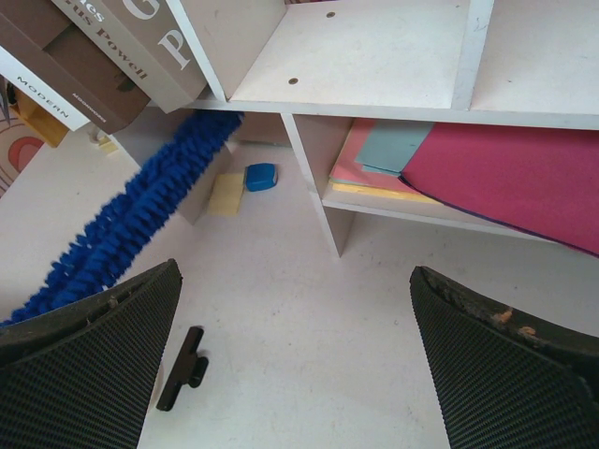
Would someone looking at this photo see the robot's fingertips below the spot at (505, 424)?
No.

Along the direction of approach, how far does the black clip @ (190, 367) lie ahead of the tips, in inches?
Only counting the approach direction, the black clip @ (190, 367) is forward of the fingertip plane by 2.8 inches.

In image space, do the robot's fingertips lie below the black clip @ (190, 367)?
No.

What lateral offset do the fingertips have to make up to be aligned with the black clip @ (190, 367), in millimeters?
Measured left/right from the fingertips, the black clip @ (190, 367) sits 129 millimeters to the left.

